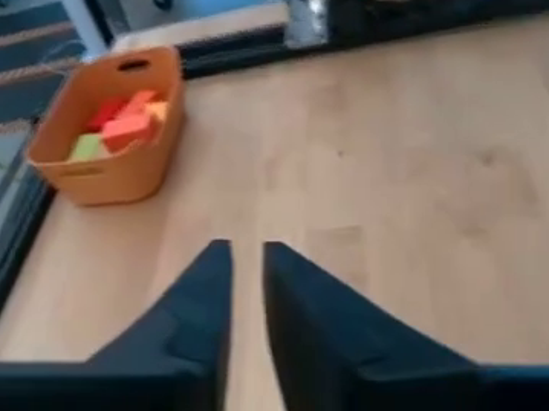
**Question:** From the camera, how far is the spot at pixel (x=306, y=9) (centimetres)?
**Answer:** About 67.1 cm

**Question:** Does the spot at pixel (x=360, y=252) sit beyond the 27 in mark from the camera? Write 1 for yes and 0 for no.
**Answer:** 0

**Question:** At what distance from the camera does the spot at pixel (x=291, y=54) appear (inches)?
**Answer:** About 25.2 in

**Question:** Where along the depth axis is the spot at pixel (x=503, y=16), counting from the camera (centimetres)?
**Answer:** About 59.7 cm

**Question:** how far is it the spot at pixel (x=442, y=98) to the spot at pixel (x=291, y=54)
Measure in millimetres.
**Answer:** About 202 mm

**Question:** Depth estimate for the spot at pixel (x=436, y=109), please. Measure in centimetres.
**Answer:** About 52.5 cm

